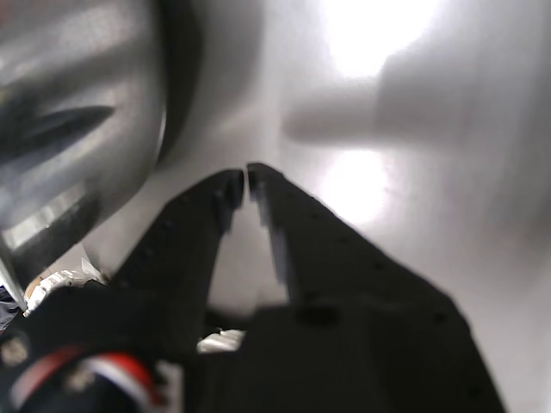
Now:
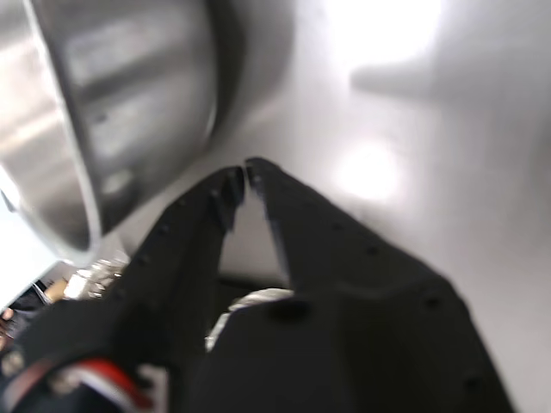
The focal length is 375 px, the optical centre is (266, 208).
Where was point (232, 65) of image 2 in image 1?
[190, 69]
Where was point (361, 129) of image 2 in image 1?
[344, 154]
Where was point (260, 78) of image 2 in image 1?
[222, 86]
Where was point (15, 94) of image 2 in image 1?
out of view
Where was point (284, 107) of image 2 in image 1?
[250, 122]
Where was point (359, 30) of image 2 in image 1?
[347, 28]
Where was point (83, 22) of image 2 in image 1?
out of view
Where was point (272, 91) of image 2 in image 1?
[236, 102]
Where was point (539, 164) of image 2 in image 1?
out of view
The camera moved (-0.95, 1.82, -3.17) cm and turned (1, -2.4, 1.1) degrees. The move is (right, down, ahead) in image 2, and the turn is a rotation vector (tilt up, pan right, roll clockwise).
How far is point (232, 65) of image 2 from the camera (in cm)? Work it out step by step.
Match in image 1: (190, 69)
Lens distortion: too large to triangulate
Depth by eye ≈ 18.1 cm
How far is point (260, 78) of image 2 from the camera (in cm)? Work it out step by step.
Match in image 1: (222, 86)
Lens distortion: too large to triangulate
Depth by eye ≈ 17.7 cm
